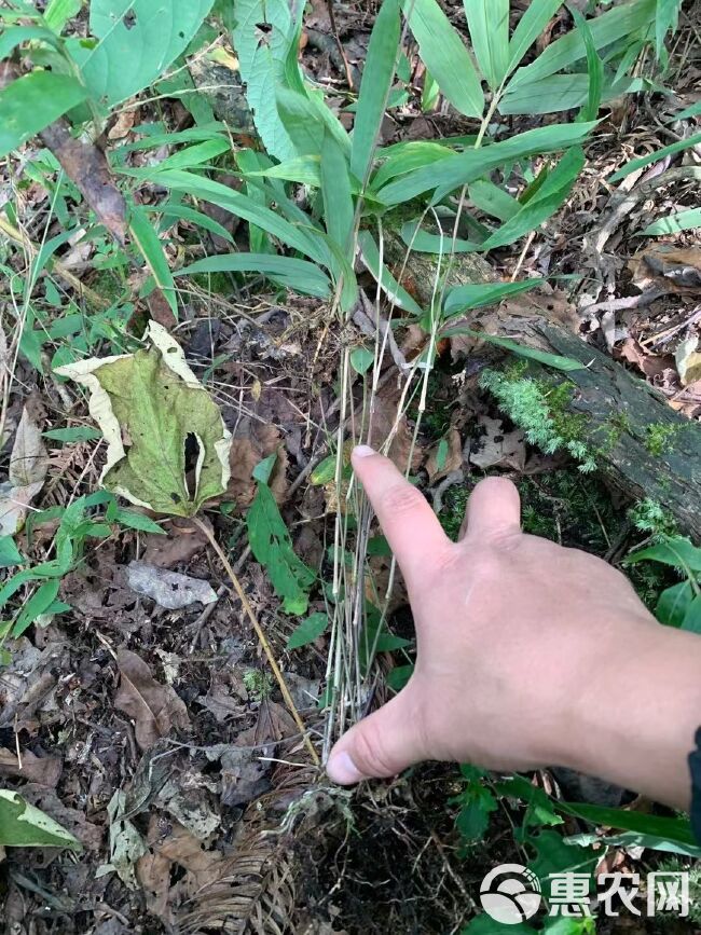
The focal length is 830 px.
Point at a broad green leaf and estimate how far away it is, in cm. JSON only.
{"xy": [484, 160], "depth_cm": 41.0}
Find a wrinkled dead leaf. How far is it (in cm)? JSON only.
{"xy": [155, 427], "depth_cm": 49.1}
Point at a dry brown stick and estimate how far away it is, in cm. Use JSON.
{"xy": [260, 637], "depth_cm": 48.7}
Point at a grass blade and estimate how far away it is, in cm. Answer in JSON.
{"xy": [269, 269], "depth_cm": 46.3}
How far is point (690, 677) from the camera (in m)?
0.30
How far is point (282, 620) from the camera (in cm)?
50.2
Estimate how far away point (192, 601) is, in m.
0.52
